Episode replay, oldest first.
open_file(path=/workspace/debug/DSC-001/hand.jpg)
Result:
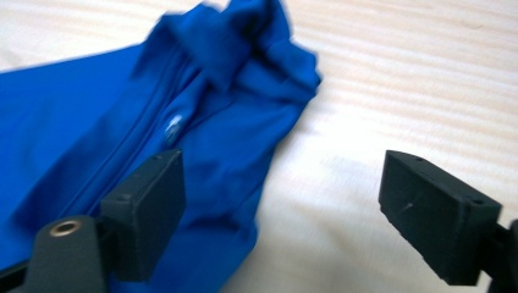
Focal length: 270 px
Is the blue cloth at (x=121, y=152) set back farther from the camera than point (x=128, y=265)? Yes
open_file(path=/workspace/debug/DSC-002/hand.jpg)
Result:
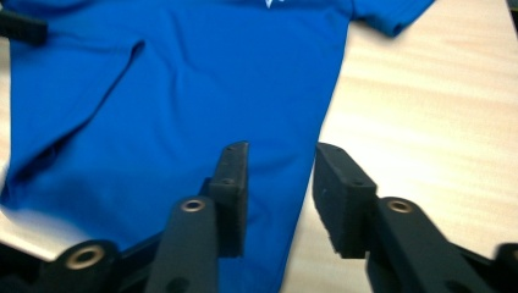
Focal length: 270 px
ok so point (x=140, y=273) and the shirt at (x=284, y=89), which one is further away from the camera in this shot The shirt at (x=284, y=89).
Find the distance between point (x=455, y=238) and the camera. Approximately 14.6 centimetres.
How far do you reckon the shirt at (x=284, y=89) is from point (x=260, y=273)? About 13.3 centimetres, straight-line.
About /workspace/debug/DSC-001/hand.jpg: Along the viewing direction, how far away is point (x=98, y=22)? Around 18.6 centimetres.
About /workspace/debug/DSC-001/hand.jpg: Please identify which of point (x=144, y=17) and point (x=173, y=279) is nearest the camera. I'd say point (x=173, y=279).
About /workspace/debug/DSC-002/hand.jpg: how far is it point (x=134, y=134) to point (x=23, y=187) That's roughly 7.6 centimetres.
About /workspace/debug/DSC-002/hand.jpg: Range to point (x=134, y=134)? Close to 19.4 centimetres.
